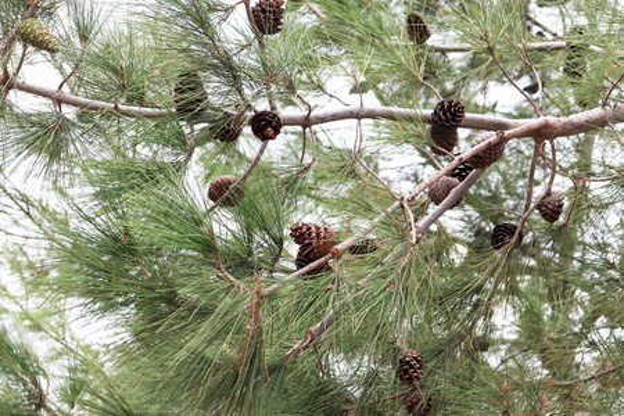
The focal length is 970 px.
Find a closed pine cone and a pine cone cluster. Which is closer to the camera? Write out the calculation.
Closed pine cone: pixel (312, 239), depth ≈ 124.4 cm
Pine cone cluster: pixel (445, 125), depth ≈ 151.8 cm
Depths: 124.4 < 151.8
Closer to the camera: closed pine cone
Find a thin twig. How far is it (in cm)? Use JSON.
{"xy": [530, 192], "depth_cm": 158.7}
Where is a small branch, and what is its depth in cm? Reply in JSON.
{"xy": [529, 46], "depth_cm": 185.1}
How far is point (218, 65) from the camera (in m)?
1.382
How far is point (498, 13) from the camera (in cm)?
156.5
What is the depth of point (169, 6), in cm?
136.1
